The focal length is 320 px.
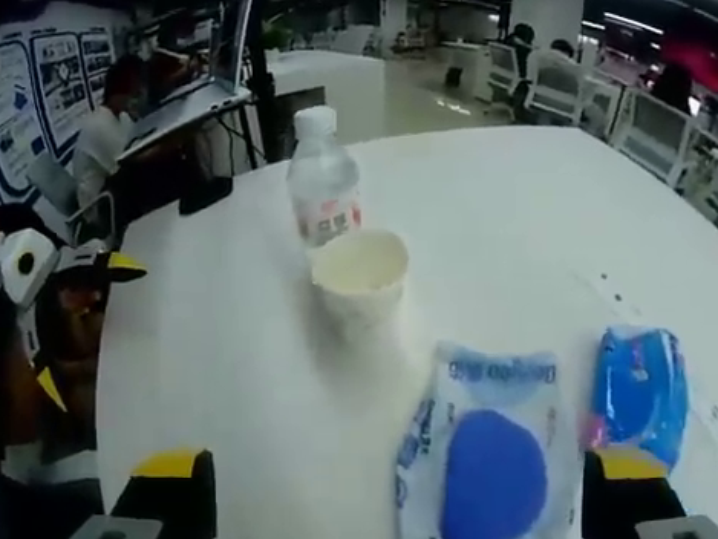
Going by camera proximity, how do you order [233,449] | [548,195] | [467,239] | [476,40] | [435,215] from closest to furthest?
[233,449] → [467,239] → [435,215] → [548,195] → [476,40]

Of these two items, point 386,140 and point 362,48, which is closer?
point 386,140

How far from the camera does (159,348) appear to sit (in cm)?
28.8

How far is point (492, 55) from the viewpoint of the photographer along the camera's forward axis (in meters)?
2.762

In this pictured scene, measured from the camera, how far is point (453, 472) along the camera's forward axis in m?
0.180

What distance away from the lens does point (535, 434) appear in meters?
0.187

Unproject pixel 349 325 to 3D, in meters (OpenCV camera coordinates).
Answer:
(-0.007, 0.044, 0.255)

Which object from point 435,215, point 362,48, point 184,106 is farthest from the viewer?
point 362,48

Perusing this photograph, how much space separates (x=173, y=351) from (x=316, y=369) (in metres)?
0.156

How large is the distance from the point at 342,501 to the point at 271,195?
1.375 feet

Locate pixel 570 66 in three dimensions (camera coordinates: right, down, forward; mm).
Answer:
(1743, -1890, 1988)

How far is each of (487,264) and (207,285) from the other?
0.321m

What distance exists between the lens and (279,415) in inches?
9.24

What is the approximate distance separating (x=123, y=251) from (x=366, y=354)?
434mm

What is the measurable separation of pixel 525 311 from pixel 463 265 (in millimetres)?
86

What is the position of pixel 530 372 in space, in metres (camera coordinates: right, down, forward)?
(0.136, 0.080, 0.222)

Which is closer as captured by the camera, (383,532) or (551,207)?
(383,532)

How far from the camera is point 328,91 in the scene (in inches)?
68.47

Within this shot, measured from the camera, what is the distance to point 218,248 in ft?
1.297

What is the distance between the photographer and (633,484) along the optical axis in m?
0.047

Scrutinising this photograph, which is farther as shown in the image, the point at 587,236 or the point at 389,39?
the point at 389,39

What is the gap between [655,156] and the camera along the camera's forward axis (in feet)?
4.558

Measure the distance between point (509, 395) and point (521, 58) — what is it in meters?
3.411
